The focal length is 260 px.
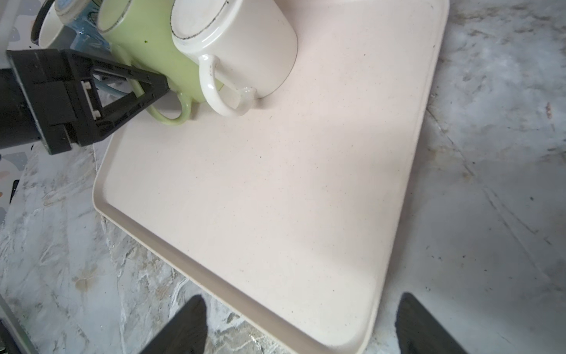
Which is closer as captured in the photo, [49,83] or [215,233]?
[49,83]

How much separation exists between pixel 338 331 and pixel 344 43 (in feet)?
0.68

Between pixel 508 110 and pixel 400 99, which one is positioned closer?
pixel 508 110

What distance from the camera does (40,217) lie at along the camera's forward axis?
475 mm

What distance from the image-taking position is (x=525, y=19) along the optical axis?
5.91 inches

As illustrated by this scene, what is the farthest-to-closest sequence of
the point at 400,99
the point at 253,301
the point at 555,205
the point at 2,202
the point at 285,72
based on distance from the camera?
the point at 2,202
the point at 285,72
the point at 253,301
the point at 400,99
the point at 555,205

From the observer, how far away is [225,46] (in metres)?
0.19

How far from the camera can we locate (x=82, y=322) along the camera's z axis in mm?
342

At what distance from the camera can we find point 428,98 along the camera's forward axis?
0.17m

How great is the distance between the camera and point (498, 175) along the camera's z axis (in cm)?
14.5

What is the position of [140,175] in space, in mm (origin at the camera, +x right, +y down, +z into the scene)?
(-175, -3, 336)

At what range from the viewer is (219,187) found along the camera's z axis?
26.1 cm

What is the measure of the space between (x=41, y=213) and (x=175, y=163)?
0.34 metres

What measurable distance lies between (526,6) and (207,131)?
0.923ft

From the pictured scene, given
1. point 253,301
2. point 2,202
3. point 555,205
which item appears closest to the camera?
point 555,205

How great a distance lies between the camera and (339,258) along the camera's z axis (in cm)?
18.5

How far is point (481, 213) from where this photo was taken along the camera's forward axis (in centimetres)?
14.6

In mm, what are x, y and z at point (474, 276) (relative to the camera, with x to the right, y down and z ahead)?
(109, 52, 144)

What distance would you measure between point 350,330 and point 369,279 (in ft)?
0.11

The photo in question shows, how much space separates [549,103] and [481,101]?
3.3cm

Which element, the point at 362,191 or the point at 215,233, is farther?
the point at 215,233

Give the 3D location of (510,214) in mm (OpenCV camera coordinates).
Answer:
(129, 19, 139)

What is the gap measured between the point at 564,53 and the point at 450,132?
0.07 m
